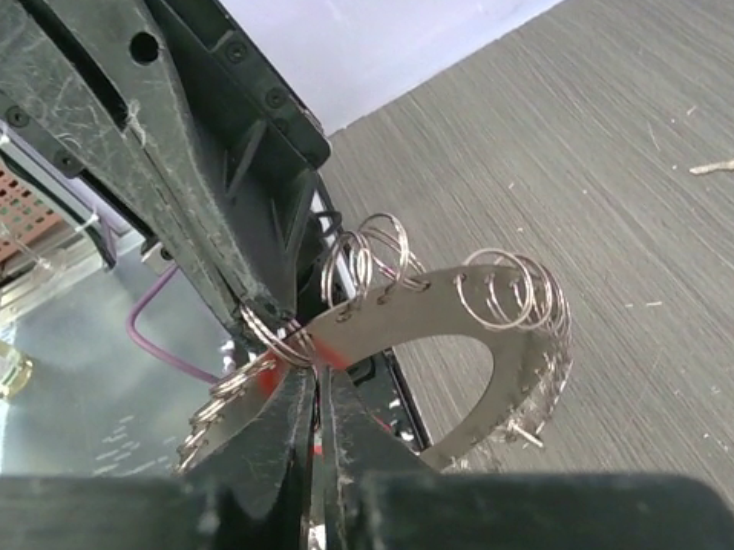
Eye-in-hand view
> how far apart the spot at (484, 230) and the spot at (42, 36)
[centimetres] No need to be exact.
47 centimetres.
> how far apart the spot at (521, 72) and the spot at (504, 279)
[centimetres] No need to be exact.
58 centimetres.
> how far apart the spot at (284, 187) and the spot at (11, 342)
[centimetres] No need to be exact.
76 centimetres.
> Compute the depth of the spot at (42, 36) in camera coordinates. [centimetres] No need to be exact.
15 centimetres.
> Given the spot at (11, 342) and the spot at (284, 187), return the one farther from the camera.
The spot at (11, 342).
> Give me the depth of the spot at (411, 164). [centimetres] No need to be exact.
67 centimetres.
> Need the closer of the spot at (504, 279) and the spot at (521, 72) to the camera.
The spot at (504, 279).
